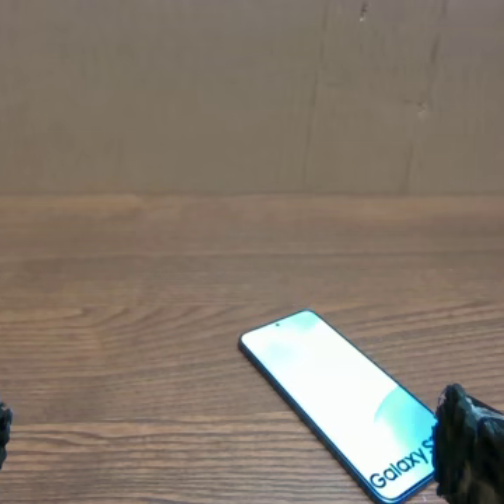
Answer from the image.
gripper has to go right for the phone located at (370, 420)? Yes
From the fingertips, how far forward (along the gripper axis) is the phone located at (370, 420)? About 14.5 cm along the axis.
